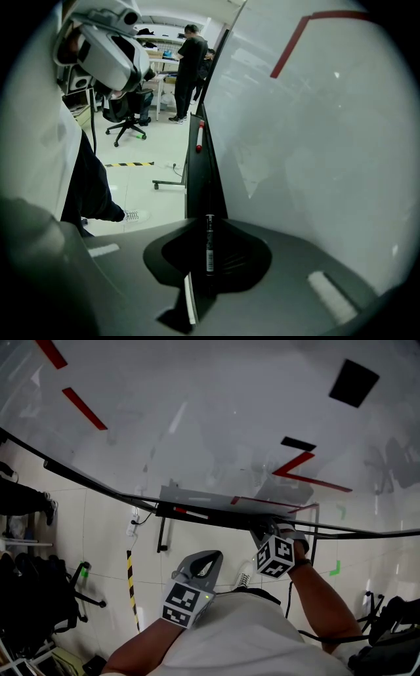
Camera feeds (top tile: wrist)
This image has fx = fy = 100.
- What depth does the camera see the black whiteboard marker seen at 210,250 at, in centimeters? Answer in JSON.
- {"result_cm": 9.5}
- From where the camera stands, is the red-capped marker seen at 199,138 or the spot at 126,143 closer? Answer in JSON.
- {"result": "red-capped marker seen at 199,138"}
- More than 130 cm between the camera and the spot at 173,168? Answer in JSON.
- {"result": false}
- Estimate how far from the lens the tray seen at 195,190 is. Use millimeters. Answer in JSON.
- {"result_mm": 139}
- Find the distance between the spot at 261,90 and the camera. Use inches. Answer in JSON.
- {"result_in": 2.9}
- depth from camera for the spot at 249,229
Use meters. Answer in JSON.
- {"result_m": 0.070}
